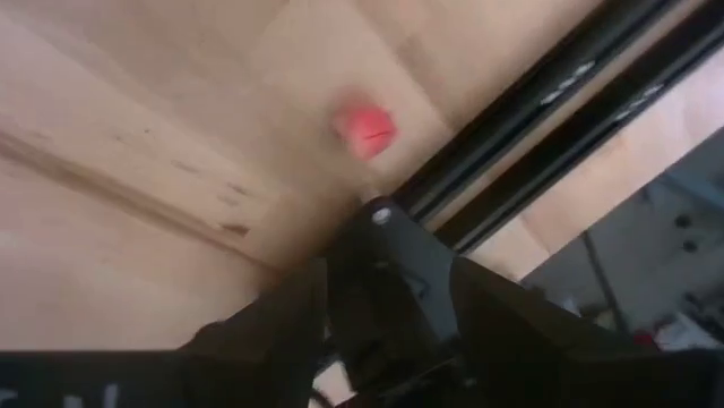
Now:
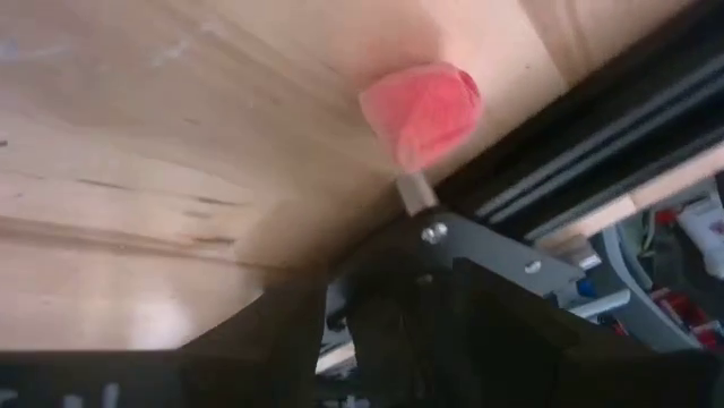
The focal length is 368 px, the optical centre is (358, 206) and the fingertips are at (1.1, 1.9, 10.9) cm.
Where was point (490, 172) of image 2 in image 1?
[414, 187]
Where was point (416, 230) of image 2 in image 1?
[369, 215]
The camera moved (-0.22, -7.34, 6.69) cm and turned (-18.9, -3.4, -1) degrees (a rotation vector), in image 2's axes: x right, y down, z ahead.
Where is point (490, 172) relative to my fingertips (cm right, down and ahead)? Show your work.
In image 1: (414, 187)
Lens distortion: small
Without the rotation = (414, 187) rotated by (18.9, 3.4, 1) degrees = (443, 59)
Disparity in y = 59 - 172 = -113 px
Pixels from centre = 59 - 206 = -147 px
Depth = (focal length × move down - pixels from centre × move ahead) / disparity = (368 × (-7.34) - (-147) × 6.69) / (-113) = (-2701.12 - (-983.43)) / (-113) = -1717.69 / (-113) = 15.2 cm
Right of the camera = (x - centre x) × depth / focal length = (490 - 358) × 15.2 / 368 = 5.5 cm
Down from the camera = (y - centre y) × depth / focal length = (172 - 206) × 15.2 / 368 = -1.4 cm
Offset = (right, down, depth) - fingertips = (5.5, -1.4, 15.2) - (1.1, 1.9, 10.9) = (4.4, -3.3, 4.3) cm
If I closed now, would that point be between the fingertips? no
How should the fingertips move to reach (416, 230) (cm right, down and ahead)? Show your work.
In image 1: (369, 215)
Lens distortion: small
Without the rotation = (369, 215) rotated by (18.9, 3.4, 1) degrees = (393, 90)
Disparity in y = 90 - 230 = -140 px
Pixels from centre = 90 - 206 = -116 px
Depth = (focal length × move down - pixels from centre × move ahead) / disparity = (368 × (-7.34) - (-116) × 6.69) / (-140) = (-2701.12 - (-776.04)) / (-140) = -1925.08 / (-140) = 13.8 cm
Right of the camera = (x - centre x) × depth / focal length = (416 - 358) × 13.8 / 368 = 2.2 cm
Down from the camera = (y - centre y) × depth / focal length = (230 - 206) × 13.8 / 368 = 0.9 cm
Offset = (right, down, depth) - fingertips = (2.2, 0.9, 13.8) - (1.1, 1.9, 10.9) = (1.1, -1.0, 2.9) cm
If I closed now, would that point be between the fingertips? no
